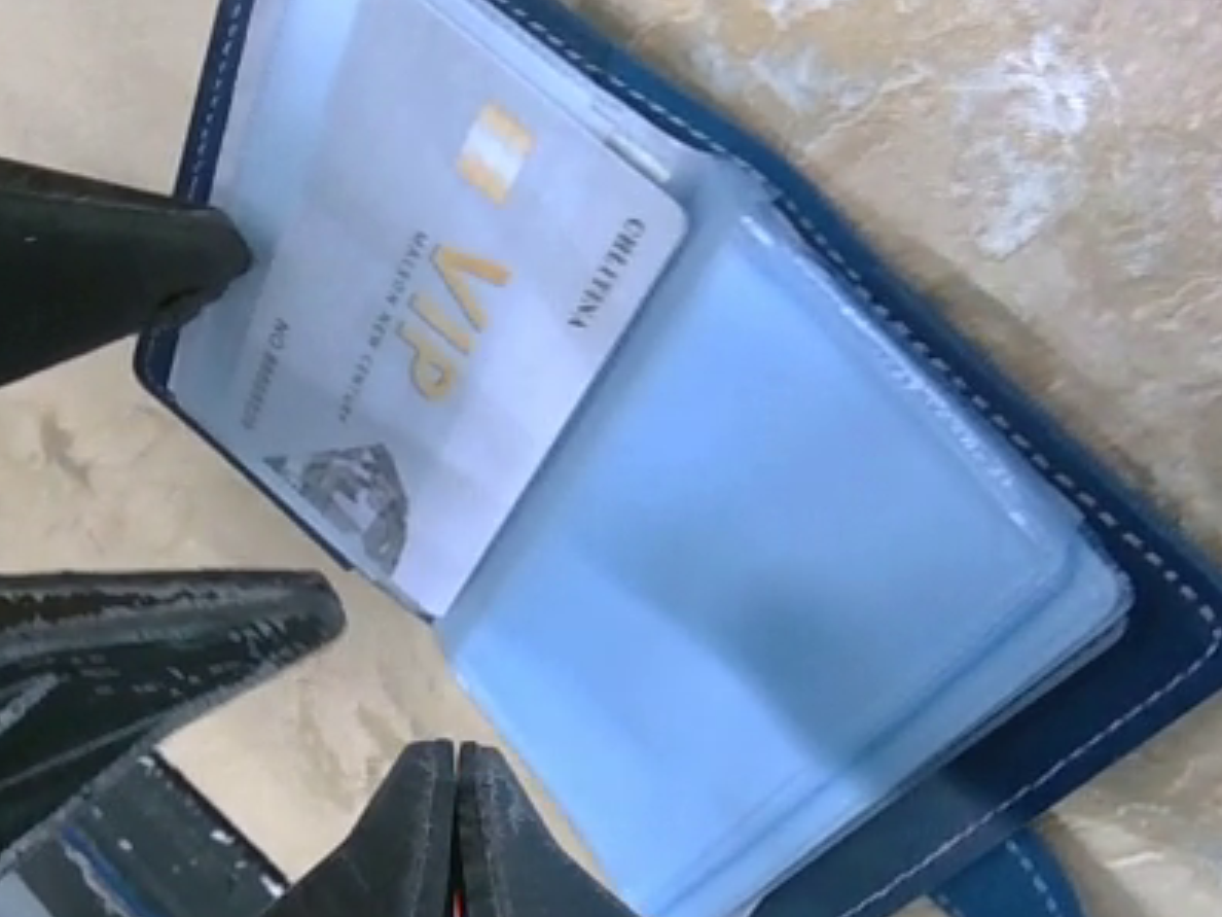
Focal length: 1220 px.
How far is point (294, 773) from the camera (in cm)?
27.8
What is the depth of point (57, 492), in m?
0.308
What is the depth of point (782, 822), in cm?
16.8
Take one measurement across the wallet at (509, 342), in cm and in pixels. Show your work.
Real span ≈ 16.7 cm
Endpoints: (210, 57), (1048, 855)
Span in pixels = √((1048 - 210)² + (855 - 57)²) = 1157 px
